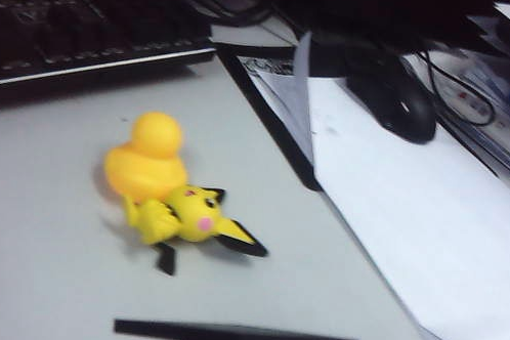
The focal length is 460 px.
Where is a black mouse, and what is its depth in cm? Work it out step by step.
Pixel: (394, 97)
Edge pixels: (364, 64), (431, 138)
Size in pixels = √((431 - 364)² + (138 - 64)²) = 100 px
Actual size ≈ 10.3 cm
Depth = focal length × actual size / size in pixels = 460 × 10.3 / 100 = 47.4 cm
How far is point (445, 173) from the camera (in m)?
0.435
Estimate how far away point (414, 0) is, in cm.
55.9
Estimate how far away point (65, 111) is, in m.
0.296
